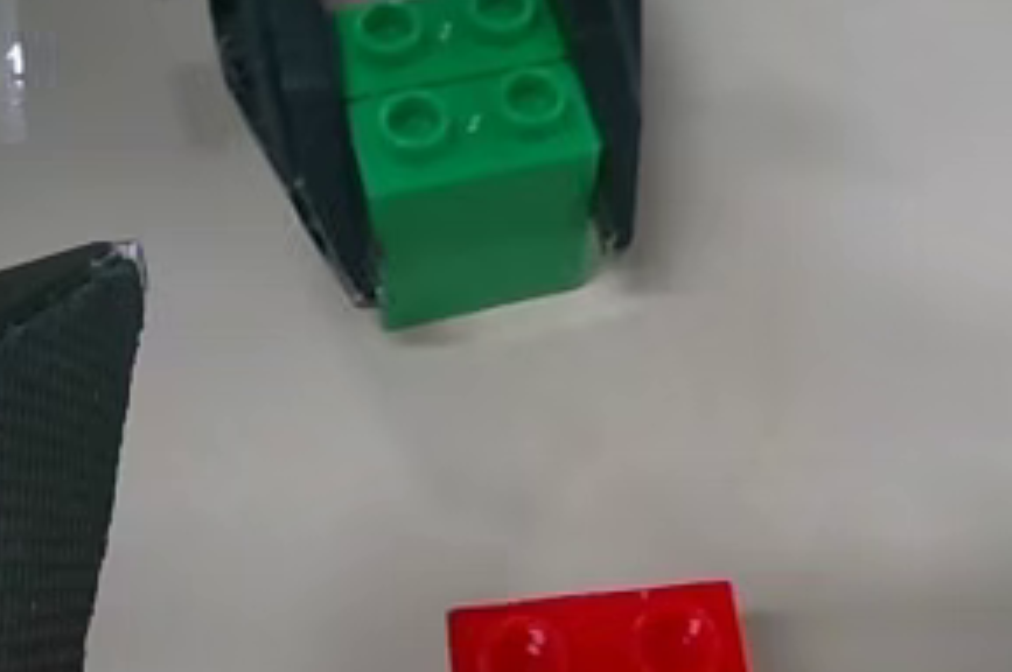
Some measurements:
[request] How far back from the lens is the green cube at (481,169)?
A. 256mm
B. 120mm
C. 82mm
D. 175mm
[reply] D
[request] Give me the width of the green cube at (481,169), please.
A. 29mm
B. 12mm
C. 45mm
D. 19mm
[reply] A
